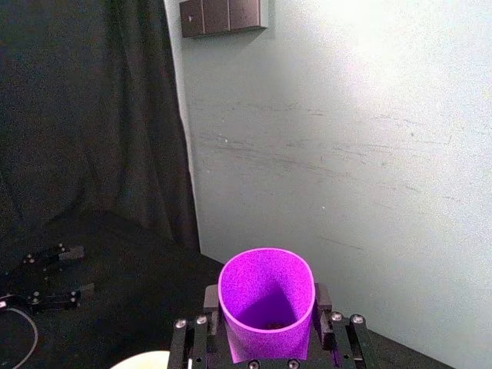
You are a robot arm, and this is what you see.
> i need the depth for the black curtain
It's 31.9 inches away.
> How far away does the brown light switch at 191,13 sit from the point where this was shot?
Depth: 31.6 inches.
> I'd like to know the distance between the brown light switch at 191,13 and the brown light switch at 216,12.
Around 3.5 inches.
